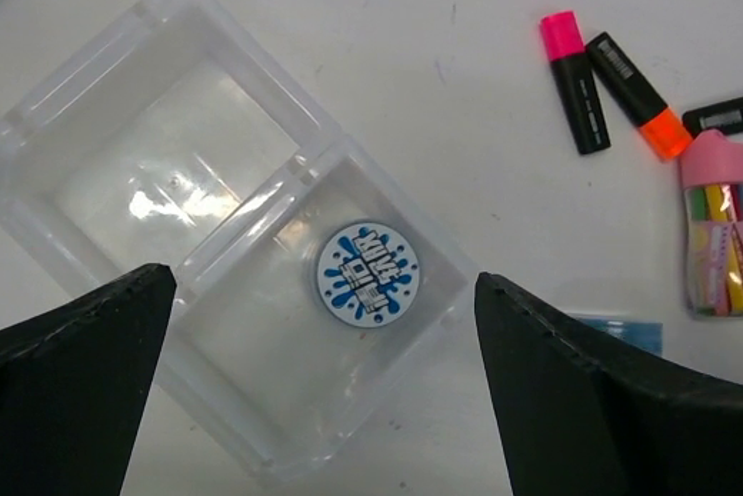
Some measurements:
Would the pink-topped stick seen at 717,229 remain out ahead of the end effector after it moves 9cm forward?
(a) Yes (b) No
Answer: (a) Yes
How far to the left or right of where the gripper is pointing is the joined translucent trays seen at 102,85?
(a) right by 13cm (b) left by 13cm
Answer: (b) left by 13cm
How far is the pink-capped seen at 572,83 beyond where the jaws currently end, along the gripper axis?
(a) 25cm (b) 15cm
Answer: (a) 25cm
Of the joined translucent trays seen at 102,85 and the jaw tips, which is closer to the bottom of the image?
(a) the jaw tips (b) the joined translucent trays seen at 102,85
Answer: (a) the jaw tips
